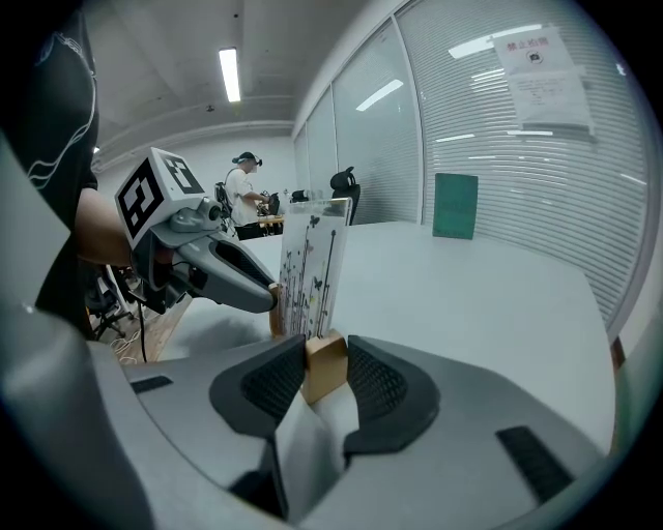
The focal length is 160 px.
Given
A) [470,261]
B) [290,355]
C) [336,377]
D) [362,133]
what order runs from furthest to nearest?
1. [362,133]
2. [470,261]
3. [336,377]
4. [290,355]

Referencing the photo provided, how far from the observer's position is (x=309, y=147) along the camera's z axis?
245.0 cm

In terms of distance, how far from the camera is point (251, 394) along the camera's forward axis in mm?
55

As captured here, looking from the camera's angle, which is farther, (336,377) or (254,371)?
(336,377)

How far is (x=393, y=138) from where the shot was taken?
2.985 ft

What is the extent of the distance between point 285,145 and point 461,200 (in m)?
4.173

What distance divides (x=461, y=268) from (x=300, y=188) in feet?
12.131

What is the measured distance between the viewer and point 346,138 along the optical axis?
1.434m

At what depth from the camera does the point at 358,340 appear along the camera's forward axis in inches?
3.97

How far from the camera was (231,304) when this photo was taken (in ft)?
0.439

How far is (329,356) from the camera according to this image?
0.107 meters

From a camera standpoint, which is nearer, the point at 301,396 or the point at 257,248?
the point at 301,396

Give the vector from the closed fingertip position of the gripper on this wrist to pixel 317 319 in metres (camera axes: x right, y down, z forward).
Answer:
(-0.002, -0.009, 0.008)

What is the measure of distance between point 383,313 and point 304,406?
0.491ft

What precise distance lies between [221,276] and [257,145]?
4.349m

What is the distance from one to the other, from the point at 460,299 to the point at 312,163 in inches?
115.47

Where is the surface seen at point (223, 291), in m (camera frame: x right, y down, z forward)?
(-0.097, 0.028, 0.126)

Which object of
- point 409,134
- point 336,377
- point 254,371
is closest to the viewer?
point 254,371

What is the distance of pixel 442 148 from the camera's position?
2.044ft

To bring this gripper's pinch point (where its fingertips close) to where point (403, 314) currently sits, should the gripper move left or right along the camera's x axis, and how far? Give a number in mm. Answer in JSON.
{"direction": "right", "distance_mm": 108}

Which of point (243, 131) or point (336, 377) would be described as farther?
point (243, 131)

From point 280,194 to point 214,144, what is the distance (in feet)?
6.662

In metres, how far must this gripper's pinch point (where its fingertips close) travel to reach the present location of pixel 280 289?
0.067

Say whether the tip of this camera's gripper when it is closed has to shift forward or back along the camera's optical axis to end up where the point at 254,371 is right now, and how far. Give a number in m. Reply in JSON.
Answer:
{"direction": "back", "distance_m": 0.046}

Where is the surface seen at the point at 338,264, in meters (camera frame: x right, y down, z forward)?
(0.006, 0.002, 0.106)

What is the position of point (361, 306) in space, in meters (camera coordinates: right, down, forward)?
(0.046, 0.068, 0.225)

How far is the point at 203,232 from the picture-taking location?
14.3 centimetres
